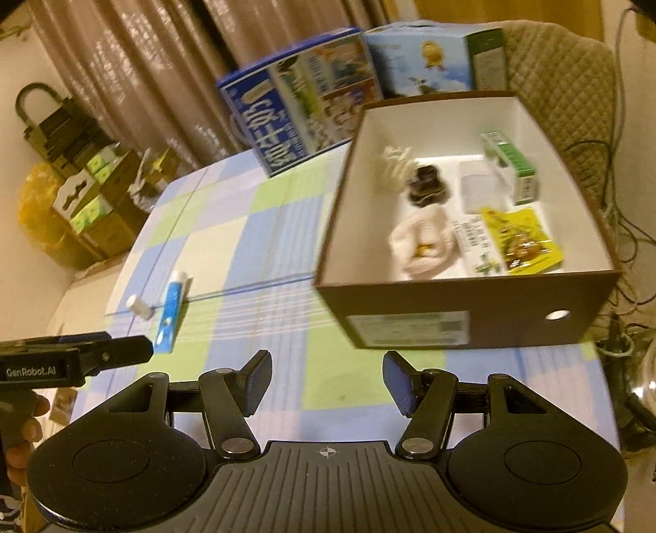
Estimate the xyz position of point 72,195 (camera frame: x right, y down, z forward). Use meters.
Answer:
(-1.352, -0.470, 1.179)

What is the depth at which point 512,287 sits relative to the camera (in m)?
0.187

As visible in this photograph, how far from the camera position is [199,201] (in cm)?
65.5

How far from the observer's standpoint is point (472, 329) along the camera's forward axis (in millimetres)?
240

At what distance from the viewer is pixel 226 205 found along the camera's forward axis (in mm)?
597

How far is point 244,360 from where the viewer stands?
36.3 cm

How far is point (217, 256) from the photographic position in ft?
1.655

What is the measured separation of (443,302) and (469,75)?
0.382 meters

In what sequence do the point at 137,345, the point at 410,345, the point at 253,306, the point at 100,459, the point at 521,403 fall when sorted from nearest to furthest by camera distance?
the point at 100,459
the point at 521,403
the point at 137,345
the point at 410,345
the point at 253,306

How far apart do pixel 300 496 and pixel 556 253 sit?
356 millimetres

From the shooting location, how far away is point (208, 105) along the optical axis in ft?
4.590

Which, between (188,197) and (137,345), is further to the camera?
(188,197)

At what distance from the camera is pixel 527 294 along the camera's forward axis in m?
0.189

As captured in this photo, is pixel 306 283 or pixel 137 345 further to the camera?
pixel 306 283

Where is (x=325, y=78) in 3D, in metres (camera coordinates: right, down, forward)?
(0.000, -0.373, 0.471)

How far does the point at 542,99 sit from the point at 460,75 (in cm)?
30.7

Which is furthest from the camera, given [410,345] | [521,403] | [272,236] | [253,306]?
[272,236]

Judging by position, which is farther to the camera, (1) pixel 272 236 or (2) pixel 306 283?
(1) pixel 272 236

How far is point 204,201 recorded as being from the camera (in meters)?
0.644

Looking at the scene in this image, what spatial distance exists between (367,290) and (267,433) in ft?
0.626

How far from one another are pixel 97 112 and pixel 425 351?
2.284 meters

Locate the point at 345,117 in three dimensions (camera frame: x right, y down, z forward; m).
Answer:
(0.038, -0.326, 0.540)

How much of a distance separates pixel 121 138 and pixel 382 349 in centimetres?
215.4
